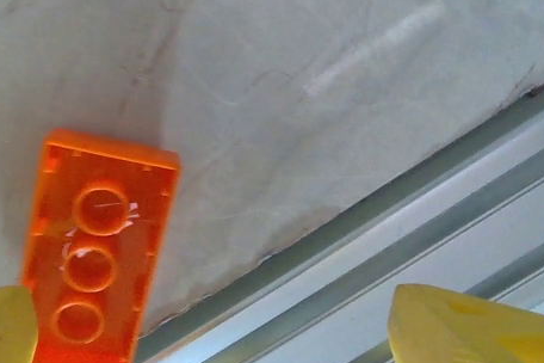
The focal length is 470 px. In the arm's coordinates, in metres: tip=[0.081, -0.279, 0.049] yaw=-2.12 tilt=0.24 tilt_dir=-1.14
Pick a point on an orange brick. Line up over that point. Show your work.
Orange brick: pixel (98, 269)
Going straight down, the gripper lands at: (192, 228)
Error right in the picture ~ -0.025 m
Error up in the picture ~ -0.005 m
Picture right, in the arm's axes = (cos(yaw), sin(yaw)) = (cos(-2.12), sin(-2.12)) = (-0.522, -0.853)
Picture up, in the arm's axes = (-sin(yaw), cos(yaw)) = (0.853, -0.522)
Move = error right * picture right + error up * picture up = -0.025 * (-0.522, -0.853) + (-0.005) * (0.853, -0.522) = (0.009, 0.024) m
Goal = tip + move = (0.081, -0.279) + (0.009, 0.024) = (0.090, -0.255) m
Length of the move = sqrt(0.009**2 + 0.024**2) = 0.026 m
Lined up before the move (within 0.02 m)? 0.026 >= 0.02, so no
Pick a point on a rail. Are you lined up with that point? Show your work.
Rail: pixel (406, 263)
Going straight down, the gripper lands at: (192, 228)
Error right in the picture ~ 0.064 m
Error up in the picture ~ -0.016 m
Picture right, in the arm's axes = (cos(yaw), sin(yaw)) = (cos(-2.12), sin(-2.12)) = (-0.522, -0.853)
Picture up, in the arm's axes = (-sin(yaw), cos(yaw)) = (0.853, -0.522)
Move = error right * picture right + error up * picture up = 0.064 * (-0.522, -0.853) + (-0.016) * (0.853, -0.522) = (-0.047, -0.046) m
Goal = tip + move = (0.081, -0.279) + (-0.047, -0.046) = (0.034, -0.325) m
Length of the move = sqrt((-0.047)**2 + (-0.046)**2) = 0.066 m
Lined up (within 0.02 m)? 0.066 >= 0.02, so no
